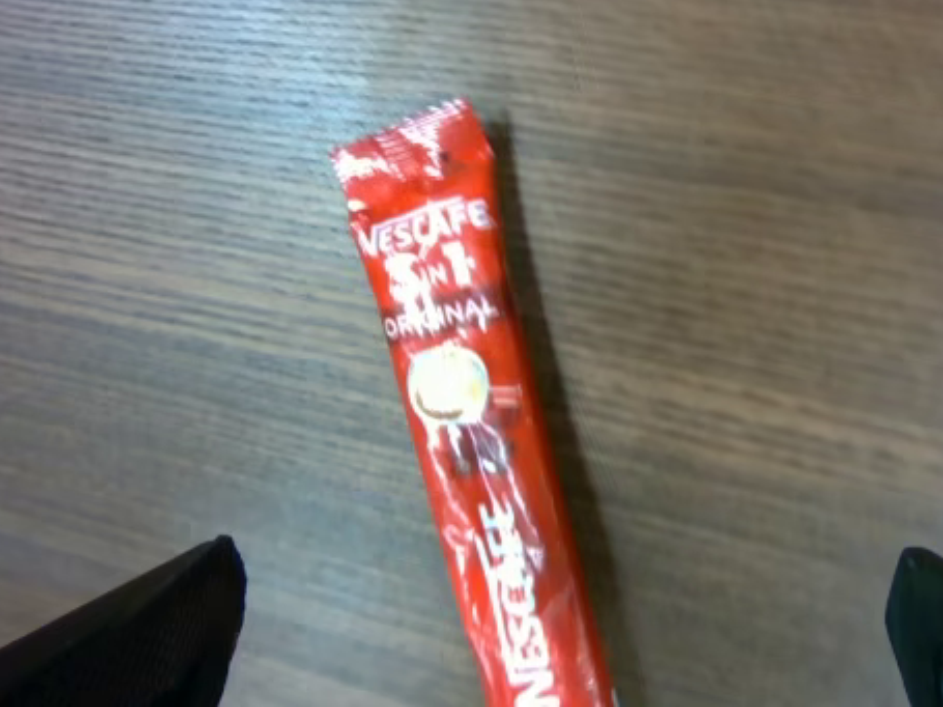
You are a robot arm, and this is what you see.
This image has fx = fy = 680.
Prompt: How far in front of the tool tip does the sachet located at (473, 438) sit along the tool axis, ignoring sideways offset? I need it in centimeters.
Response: Approximately 4.4 centimeters.

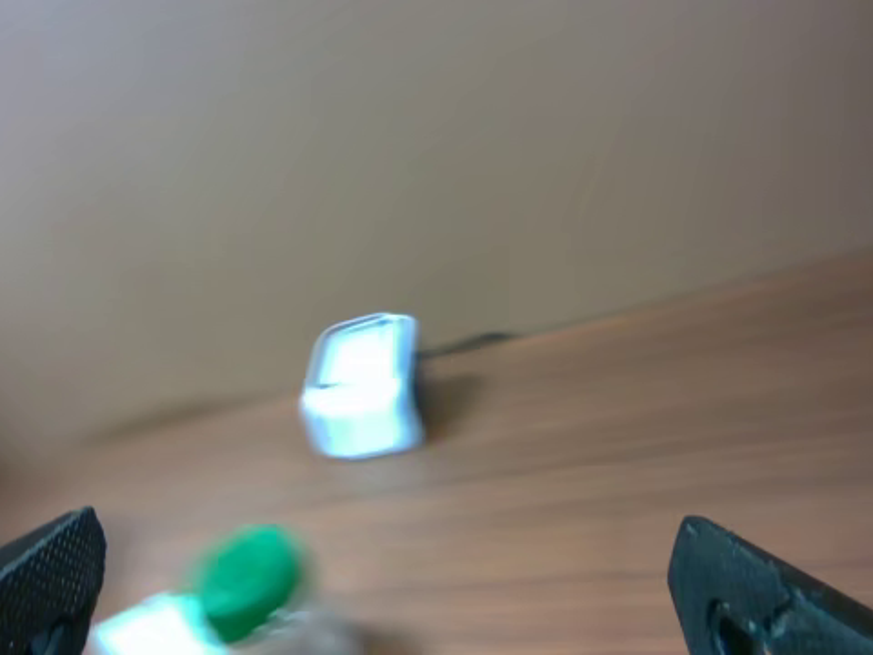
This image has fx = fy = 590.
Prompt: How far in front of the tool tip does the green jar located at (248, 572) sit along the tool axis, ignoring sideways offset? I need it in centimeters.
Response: Approximately 15.6 centimeters.

